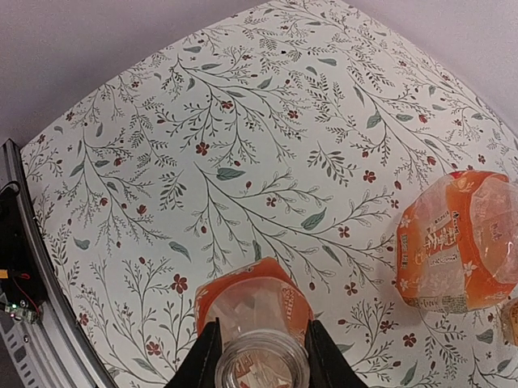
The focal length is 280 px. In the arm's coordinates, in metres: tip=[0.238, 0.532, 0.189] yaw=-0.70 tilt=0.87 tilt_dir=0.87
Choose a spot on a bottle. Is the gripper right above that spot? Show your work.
Bottle: pixel (260, 306)
Where the gripper would land: (263, 333)
Gap right in the picture: about -0.001 m
Gap up in the picture: about 0.011 m
Picture right, in the arm's axes = (cos(yaw), sin(yaw)) = (cos(-0.70), sin(-0.70)) = (0.765, -0.644)
Picture up, in the arm's axes = (-sin(yaw), cos(yaw)) = (0.644, 0.765)
Move = gap right * picture right + gap up * picture up = -0.001 * (0.765, -0.644) + 0.011 * (0.644, 0.765) = (0.006, 0.009) m
Goal = tip + move = (0.238, 0.532) + (0.006, 0.009) = (0.244, 0.541) m
Length of the move = sqrt(0.006^2 + 0.009^2) = 0.011 m
Lined up (within 0.02 m)? 0.011 < 0.02, so yes
